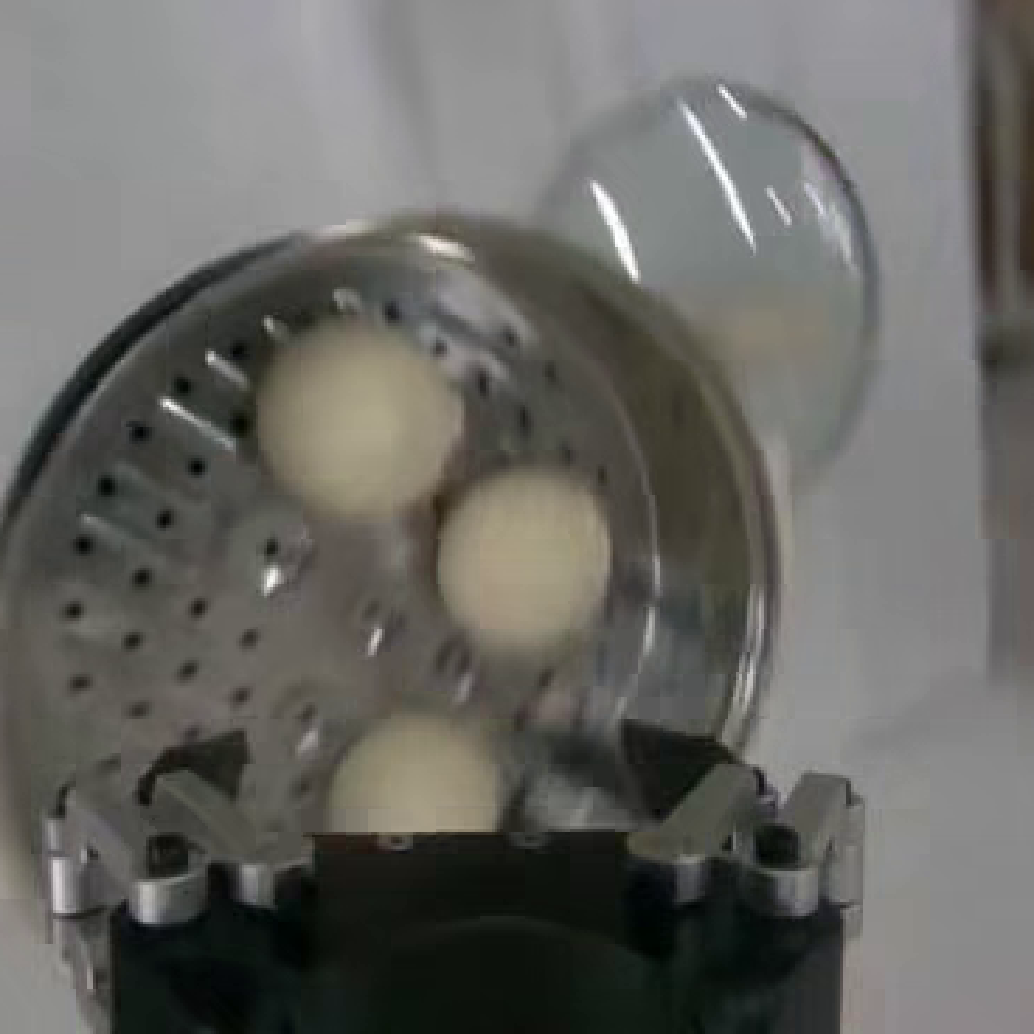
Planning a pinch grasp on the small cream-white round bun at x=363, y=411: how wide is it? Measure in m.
0.074 m

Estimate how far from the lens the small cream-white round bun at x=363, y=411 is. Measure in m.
0.321 m

